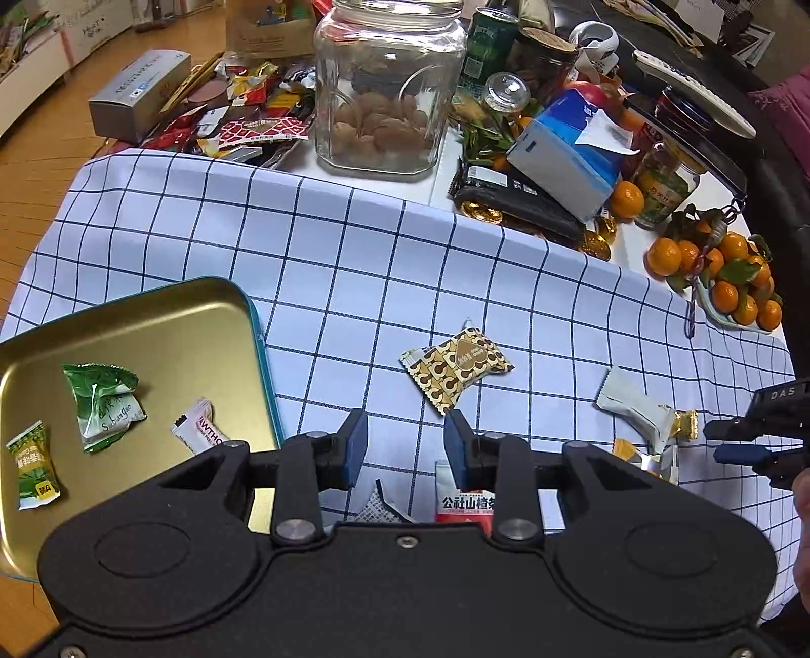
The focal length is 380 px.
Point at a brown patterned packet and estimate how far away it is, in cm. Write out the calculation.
Pixel: (445, 368)
Endpoints: (419, 387), (489, 340)
Size in pixels = √((489 - 419)² + (387 - 340)²) = 84 px
Actual size ≈ 6.3 cm
Distance from the camera = focal length × actual size / size in pixels = 380 × 6.3 / 84 = 28.5 cm
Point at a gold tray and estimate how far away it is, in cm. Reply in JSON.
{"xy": [190, 339], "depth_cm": 25.5}
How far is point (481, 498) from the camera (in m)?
0.23
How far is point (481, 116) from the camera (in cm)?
36.7
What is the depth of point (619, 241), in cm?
35.5
